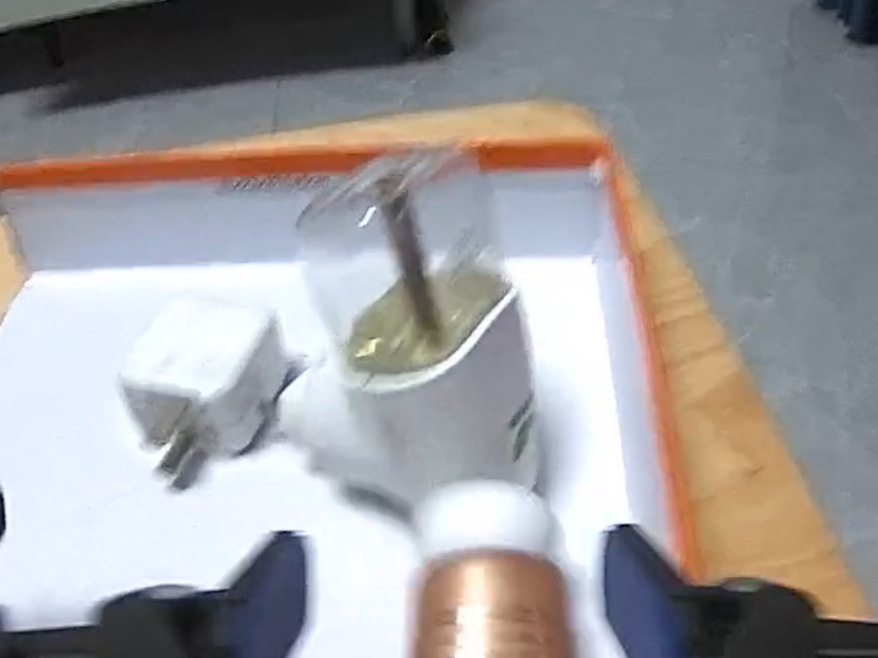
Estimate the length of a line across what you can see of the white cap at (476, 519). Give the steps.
Actual size ~ 3.4 cm
Edges: (413, 522), (553, 517)
Apparent size = sqrt((553 - 413)**2 + (522 - 517)**2) = 140 px
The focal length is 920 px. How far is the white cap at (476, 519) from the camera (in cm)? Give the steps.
Depth = focal length * actual size / apparent size = 920 * 3.4 / 140 = 22.3 cm
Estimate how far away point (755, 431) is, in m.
0.264
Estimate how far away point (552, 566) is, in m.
0.202
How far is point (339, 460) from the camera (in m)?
0.233
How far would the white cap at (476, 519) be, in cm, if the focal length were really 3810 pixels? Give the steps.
Depth = focal length * actual size / apparent size = 3810 * 3.4 / 140 = 92.5 cm
